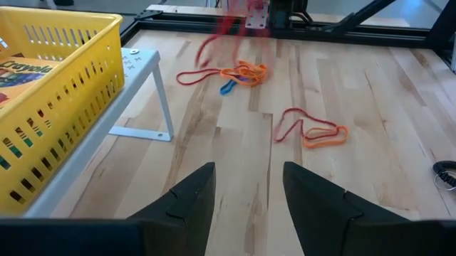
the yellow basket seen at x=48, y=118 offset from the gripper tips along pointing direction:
2.4 cm
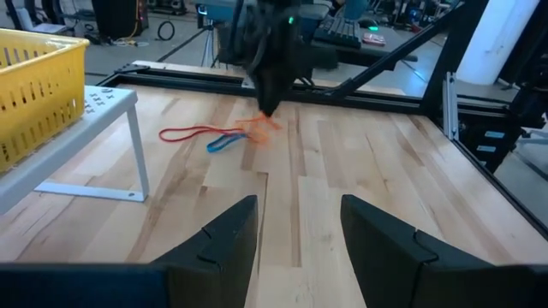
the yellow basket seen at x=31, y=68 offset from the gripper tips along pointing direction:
7.0 cm
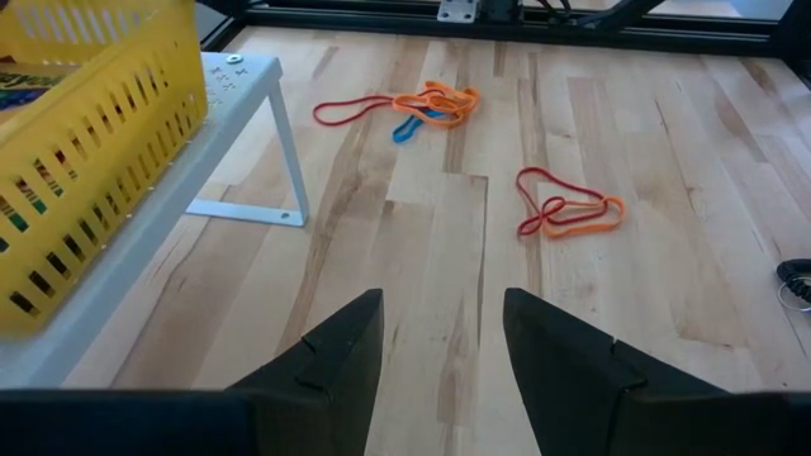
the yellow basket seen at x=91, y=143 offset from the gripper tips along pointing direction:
3.5 cm
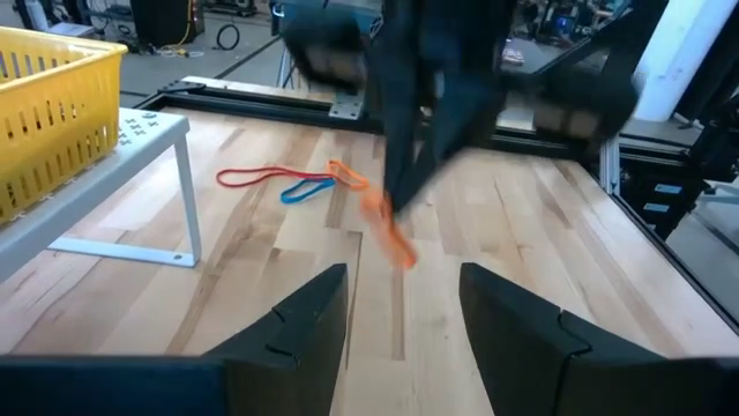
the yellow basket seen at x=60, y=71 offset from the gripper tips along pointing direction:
7.8 cm
